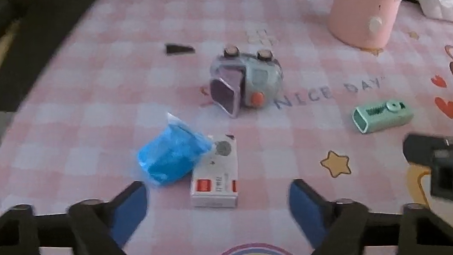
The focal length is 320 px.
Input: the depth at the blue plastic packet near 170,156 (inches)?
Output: 8.4 in
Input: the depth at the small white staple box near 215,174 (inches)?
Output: 8.5 in
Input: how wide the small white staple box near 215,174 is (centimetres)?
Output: 3.0 cm
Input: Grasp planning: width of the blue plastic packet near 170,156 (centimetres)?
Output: 4.4 cm
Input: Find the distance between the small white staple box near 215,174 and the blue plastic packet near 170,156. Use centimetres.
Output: 3.3 cm
